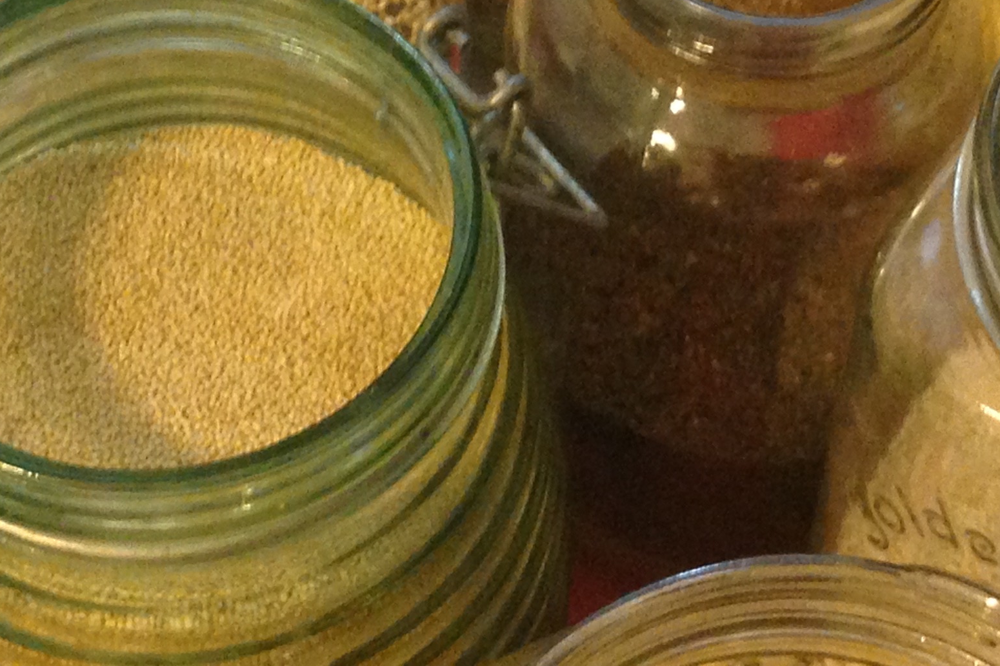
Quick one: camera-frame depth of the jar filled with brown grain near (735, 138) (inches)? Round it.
I'd say 16 in.
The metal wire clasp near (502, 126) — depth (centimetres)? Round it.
Looks like 43 cm.
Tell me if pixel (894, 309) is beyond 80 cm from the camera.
nope
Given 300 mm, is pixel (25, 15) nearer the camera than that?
nope
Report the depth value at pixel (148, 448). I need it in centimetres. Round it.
I'd estimate 35 cm.
